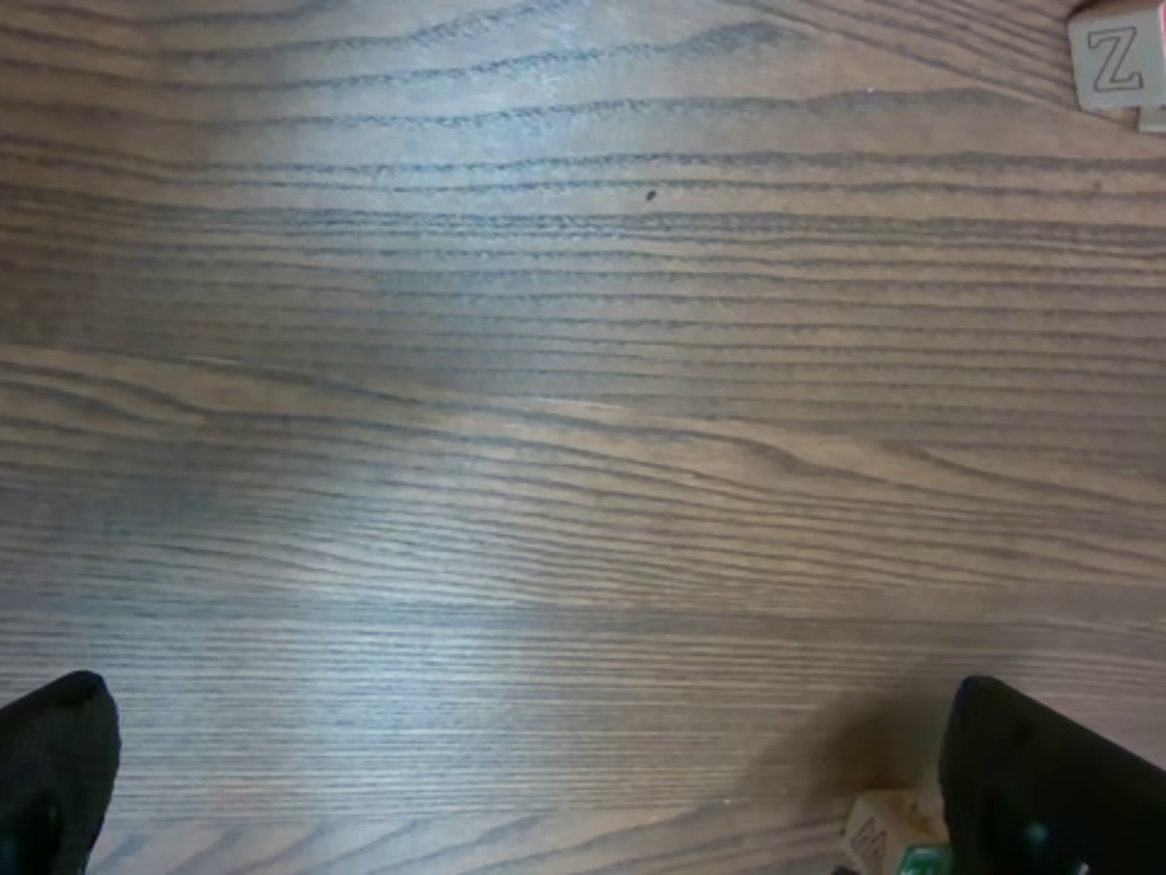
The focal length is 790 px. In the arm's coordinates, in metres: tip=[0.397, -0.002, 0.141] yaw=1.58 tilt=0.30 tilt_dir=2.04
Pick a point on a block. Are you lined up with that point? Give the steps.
Block: pixel (1155, 47)
Where the gripper would land: (381, 396)
Error right in the picture ≈ 0.225 m
Error up in the picture ≈ 0.100 m
Picture right, in the arm's axes = (cos(yaw), sin(yaw)) = (cos(1.58), sin(1.58)) = (-0.009, 1.000)
Picture up, in the arm's axes = (-sin(yaw), cos(yaw)) = (-1.000, -0.009)
Move = error right × picture right + error up × picture up = 0.225 × (-0.009, 1.000) + 0.100 × (-1.000, -0.009) = (-0.102, 0.224) m
Goal = tip + move = (0.397, -0.002) + (-0.102, 0.224) = (0.295, 0.222) m
Distance to move = √((-0.102)² + 0.224²) = 0.246 m
Lined up (within 0.02 m)? 0.246 ≥ 0.02, so no
